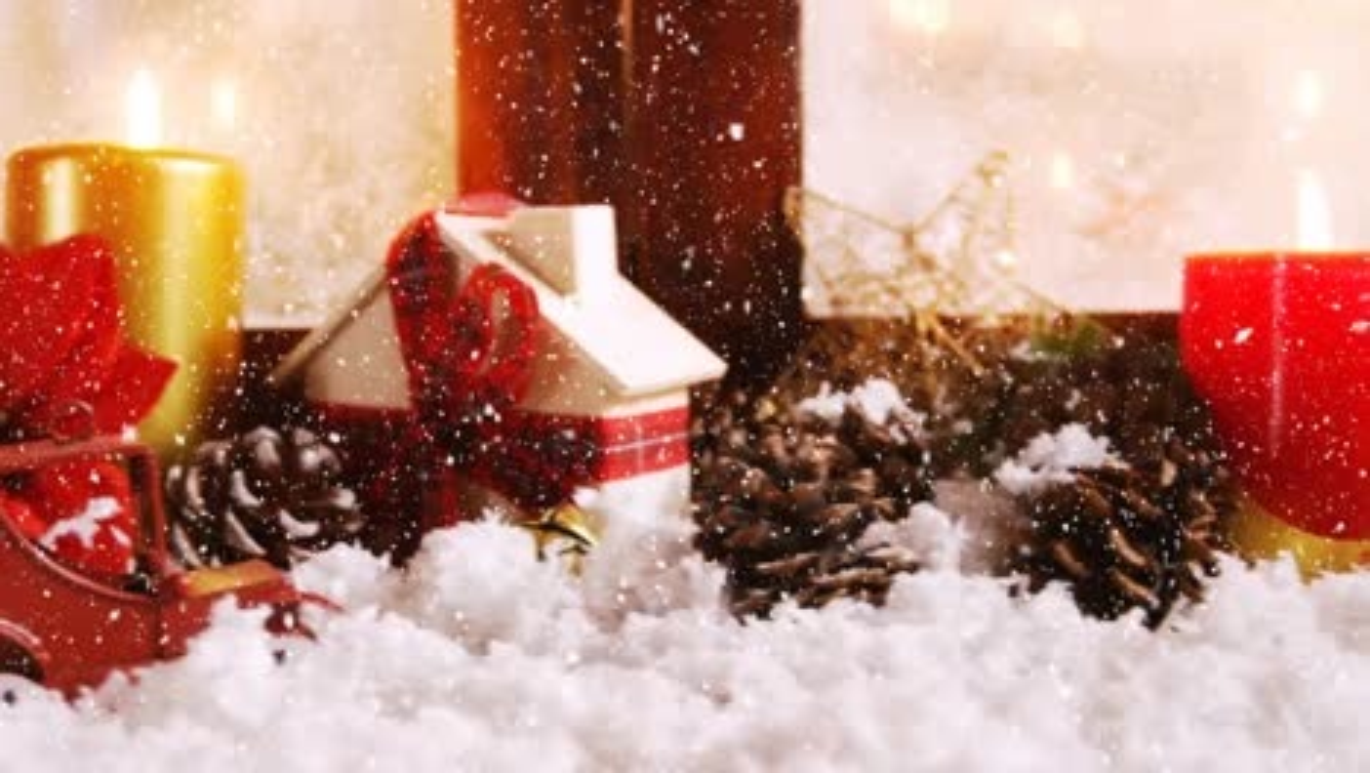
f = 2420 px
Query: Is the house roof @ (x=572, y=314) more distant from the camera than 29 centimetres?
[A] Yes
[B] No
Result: [A] Yes
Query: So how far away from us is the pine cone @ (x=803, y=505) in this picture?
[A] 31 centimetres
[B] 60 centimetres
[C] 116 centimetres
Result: [B] 60 centimetres
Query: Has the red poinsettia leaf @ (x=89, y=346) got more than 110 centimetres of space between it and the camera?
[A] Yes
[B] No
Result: [B] No
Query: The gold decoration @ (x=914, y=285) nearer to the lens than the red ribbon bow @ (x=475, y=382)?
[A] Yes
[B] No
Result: [B] No
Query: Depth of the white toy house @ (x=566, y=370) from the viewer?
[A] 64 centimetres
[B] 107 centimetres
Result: [A] 64 centimetres
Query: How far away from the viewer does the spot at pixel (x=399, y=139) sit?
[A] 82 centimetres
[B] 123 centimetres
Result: [A] 82 centimetres
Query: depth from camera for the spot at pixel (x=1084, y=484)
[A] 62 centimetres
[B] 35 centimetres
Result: [A] 62 centimetres
